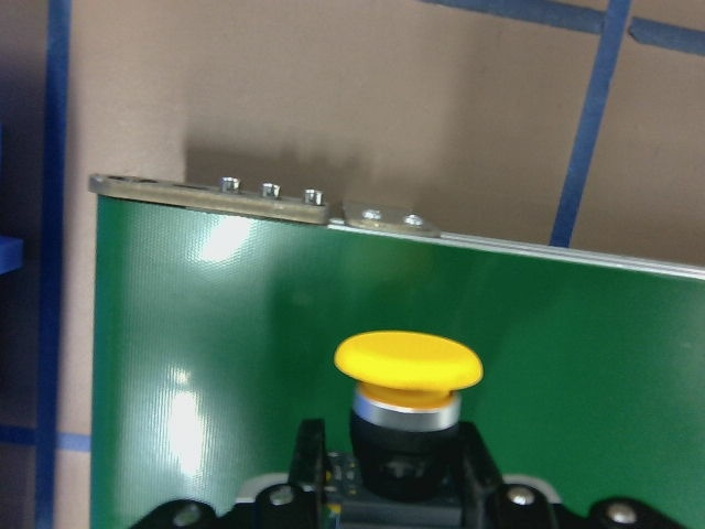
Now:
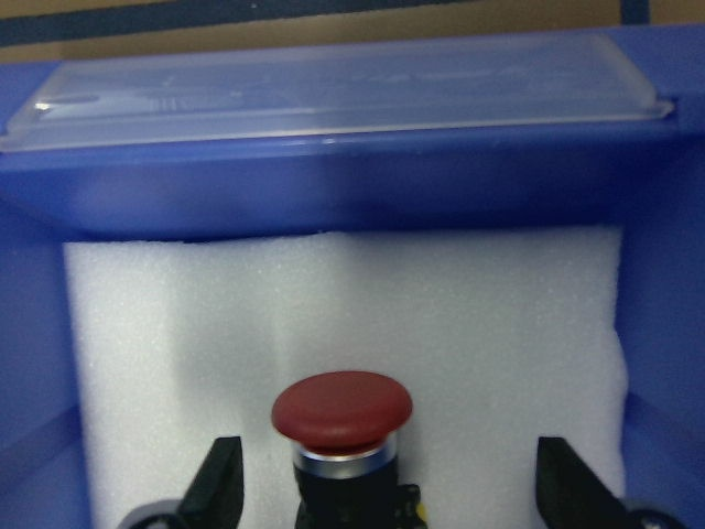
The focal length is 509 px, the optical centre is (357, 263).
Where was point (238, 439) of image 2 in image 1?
on the gripper
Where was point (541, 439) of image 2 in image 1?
on the gripper
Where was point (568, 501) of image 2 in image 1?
on the gripper
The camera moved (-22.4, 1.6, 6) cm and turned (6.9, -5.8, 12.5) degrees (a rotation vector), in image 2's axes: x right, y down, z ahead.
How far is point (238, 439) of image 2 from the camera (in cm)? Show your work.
In image 1: it moves with the camera, so can't triangulate
Estimated depth ~ 14.5 cm
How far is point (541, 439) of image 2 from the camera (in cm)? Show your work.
In image 1: it moves with the camera, so can't triangulate
Estimated depth ~ 14.7 cm
